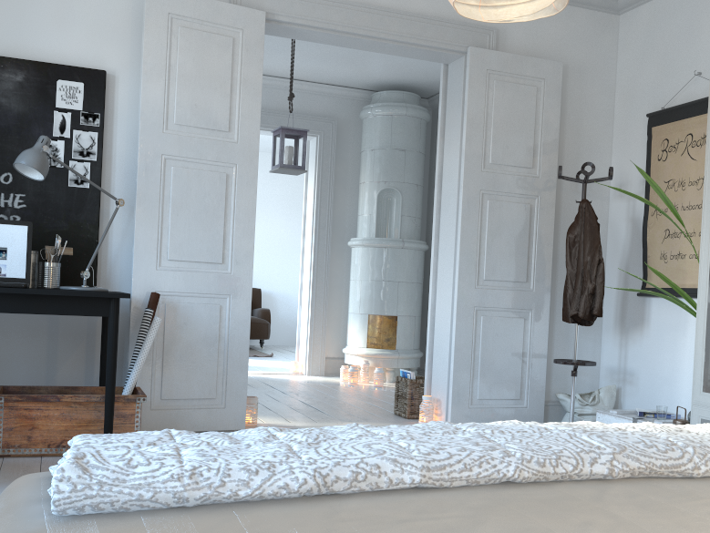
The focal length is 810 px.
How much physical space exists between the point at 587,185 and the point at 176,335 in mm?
2853

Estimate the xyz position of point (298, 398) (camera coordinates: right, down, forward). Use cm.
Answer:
(-43, 100, 608)

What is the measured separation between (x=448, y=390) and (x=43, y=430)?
243 centimetres

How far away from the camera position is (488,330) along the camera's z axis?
16.4ft

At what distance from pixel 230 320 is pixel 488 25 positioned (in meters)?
2.45

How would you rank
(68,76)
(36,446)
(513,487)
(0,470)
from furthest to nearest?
1. (68,76)
2. (36,446)
3. (0,470)
4. (513,487)

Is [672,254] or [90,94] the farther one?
[672,254]

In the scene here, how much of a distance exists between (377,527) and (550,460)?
12.8 inches

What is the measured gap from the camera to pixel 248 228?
4487mm

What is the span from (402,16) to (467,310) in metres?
1.80

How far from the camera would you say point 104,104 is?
4.26 metres

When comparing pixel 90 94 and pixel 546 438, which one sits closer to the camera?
pixel 546 438

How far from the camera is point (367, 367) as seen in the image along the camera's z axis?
7355 millimetres

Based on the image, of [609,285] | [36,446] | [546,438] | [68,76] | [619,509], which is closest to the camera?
[619,509]

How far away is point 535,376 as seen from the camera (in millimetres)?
5111

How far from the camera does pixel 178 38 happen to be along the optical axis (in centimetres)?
431

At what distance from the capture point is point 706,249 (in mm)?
3593

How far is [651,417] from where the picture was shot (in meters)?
4.49

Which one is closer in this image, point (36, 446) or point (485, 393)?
point (36, 446)

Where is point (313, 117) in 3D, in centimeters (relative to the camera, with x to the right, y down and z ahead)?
(-40, -143, 784)

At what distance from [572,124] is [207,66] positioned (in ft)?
7.91

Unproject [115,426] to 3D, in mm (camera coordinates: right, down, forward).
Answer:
(-1115, 746, 3718)

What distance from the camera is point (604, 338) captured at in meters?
5.36
